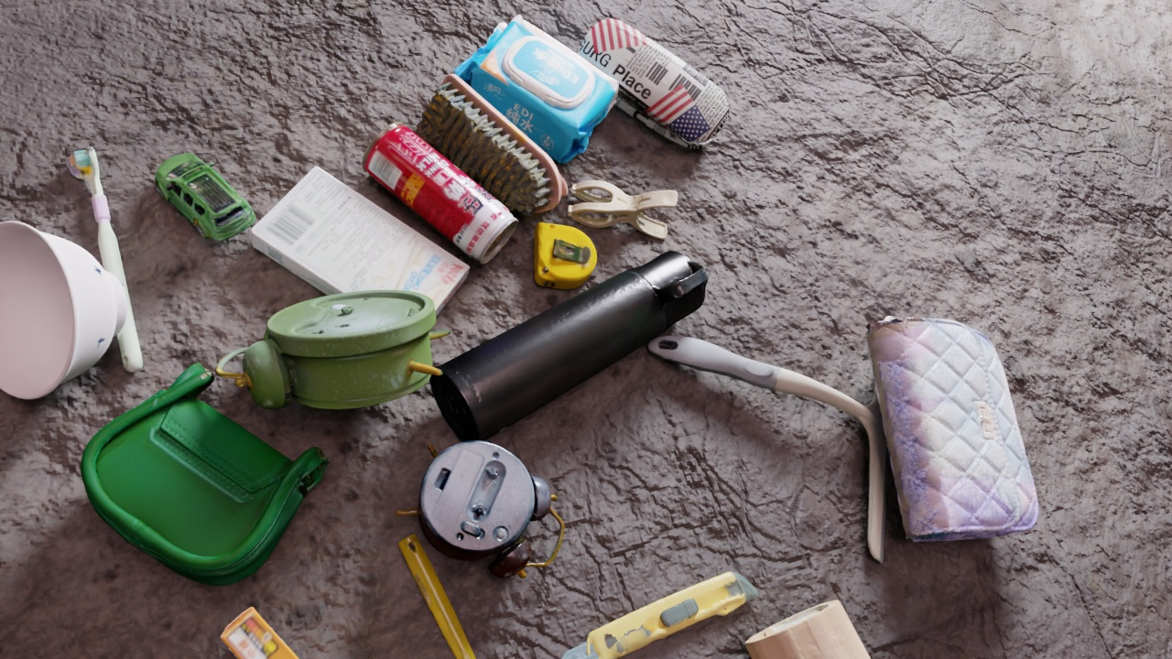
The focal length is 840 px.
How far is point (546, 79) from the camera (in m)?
0.761
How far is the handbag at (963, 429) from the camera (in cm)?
74.5
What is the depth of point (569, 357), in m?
0.647
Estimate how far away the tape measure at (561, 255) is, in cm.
74.4
